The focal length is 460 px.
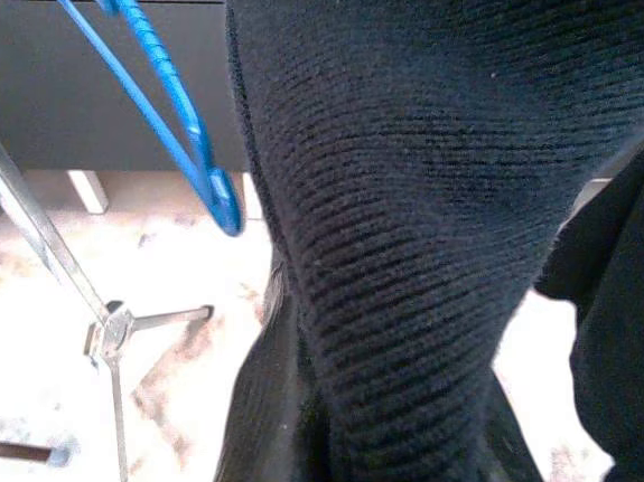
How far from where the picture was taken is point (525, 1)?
61 mm

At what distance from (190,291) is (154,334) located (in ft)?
0.37

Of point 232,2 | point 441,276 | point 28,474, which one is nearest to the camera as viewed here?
point 441,276

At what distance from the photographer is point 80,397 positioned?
773 millimetres

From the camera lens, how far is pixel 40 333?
0.85 m

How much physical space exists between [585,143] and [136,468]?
813 mm

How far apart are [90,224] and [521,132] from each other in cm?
111.5

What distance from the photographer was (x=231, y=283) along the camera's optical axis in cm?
94.5

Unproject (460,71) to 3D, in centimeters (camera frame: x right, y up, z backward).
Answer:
(2.0, 2.4, -6.5)

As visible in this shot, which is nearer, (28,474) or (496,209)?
(496,209)

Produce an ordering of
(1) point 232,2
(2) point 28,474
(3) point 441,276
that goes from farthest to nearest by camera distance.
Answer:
1. (2) point 28,474
2. (1) point 232,2
3. (3) point 441,276

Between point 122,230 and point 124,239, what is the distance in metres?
0.03

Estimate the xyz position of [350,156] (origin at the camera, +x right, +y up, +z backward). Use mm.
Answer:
(4, 11, -58)

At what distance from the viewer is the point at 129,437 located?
2.412ft

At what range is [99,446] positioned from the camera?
0.72 meters

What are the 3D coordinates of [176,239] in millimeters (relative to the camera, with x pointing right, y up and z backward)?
(-326, 3, -1008)

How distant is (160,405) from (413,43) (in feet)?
2.70

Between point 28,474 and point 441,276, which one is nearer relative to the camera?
point 441,276

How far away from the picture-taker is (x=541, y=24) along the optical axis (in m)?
0.06

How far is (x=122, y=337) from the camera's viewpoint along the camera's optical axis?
601 millimetres

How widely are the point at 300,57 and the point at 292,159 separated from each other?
17 millimetres

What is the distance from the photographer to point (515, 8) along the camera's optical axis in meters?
0.06
